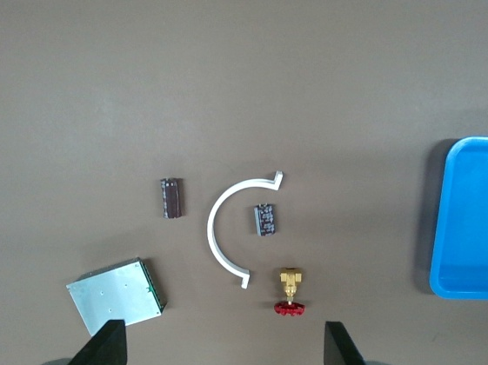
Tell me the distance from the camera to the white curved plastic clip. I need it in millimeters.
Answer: 522
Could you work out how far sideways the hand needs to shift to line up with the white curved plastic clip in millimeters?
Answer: right 52
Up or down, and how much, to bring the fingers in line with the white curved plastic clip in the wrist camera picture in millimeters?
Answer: up 73
